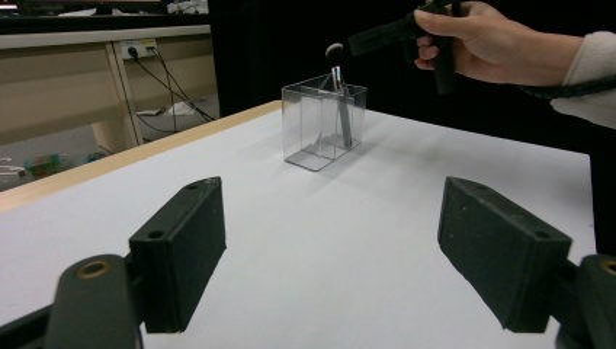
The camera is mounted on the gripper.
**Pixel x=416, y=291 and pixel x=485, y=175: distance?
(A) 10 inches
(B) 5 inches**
A

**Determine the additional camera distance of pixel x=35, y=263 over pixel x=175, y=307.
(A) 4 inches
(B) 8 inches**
B

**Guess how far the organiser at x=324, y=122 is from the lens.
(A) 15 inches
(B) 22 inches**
A

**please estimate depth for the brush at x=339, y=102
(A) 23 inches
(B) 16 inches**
B

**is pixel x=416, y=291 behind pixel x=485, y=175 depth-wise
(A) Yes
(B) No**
B

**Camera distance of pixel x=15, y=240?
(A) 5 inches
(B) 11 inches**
B

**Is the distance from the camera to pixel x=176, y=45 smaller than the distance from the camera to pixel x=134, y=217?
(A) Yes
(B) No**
B

